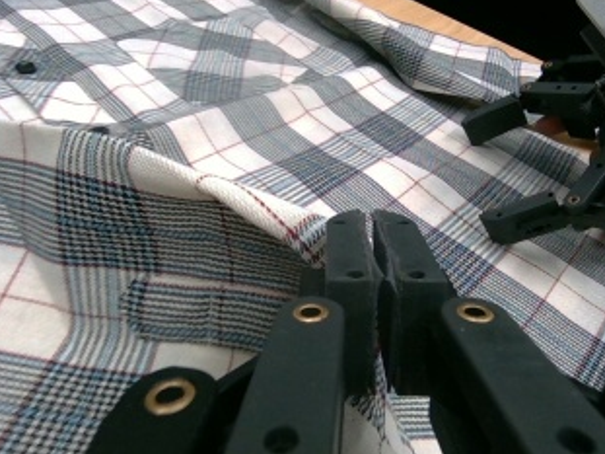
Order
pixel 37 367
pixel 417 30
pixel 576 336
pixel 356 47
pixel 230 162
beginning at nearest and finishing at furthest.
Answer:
pixel 37 367
pixel 576 336
pixel 230 162
pixel 356 47
pixel 417 30

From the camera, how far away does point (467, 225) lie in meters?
0.242

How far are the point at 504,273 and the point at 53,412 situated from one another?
209 mm

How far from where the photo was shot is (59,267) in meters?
0.174

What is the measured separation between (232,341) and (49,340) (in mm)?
68

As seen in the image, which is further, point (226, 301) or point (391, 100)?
point (391, 100)

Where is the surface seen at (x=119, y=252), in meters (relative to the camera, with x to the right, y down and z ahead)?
(-0.070, 0.010, 0.167)

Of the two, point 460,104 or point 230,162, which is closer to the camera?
point 230,162

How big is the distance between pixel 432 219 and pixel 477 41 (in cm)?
28.4

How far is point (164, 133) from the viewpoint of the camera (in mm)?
238

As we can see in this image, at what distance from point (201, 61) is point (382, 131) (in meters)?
0.143

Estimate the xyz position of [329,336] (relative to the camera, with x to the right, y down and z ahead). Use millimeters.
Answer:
(4, 17, 65)

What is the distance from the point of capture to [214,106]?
0.268 m

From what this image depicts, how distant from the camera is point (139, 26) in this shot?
0.340 meters

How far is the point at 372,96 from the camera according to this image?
12.62 inches

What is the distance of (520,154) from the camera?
0.299 m

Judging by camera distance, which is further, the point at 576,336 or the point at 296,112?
the point at 296,112

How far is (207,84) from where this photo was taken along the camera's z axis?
297 mm

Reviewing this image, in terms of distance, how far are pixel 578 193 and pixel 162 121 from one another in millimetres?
226

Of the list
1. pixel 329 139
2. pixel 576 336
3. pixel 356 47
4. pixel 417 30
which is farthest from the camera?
pixel 417 30

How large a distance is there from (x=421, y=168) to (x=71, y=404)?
8.63 inches

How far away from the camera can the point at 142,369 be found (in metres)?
0.160

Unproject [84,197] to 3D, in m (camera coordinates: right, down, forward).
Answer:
(-0.079, -0.011, 0.159)
